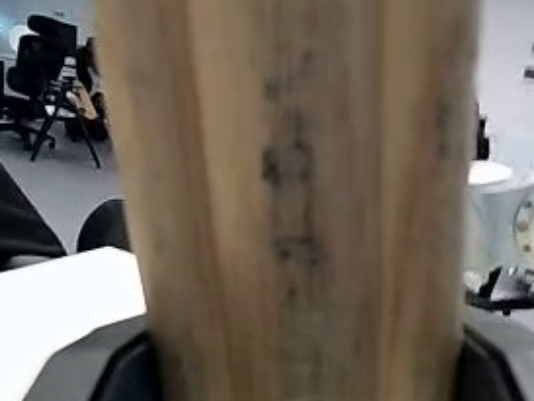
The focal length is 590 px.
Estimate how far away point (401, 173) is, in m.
0.068
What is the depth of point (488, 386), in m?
0.073
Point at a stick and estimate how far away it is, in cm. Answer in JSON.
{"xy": [286, 79], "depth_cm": 6.4}
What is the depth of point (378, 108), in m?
0.065
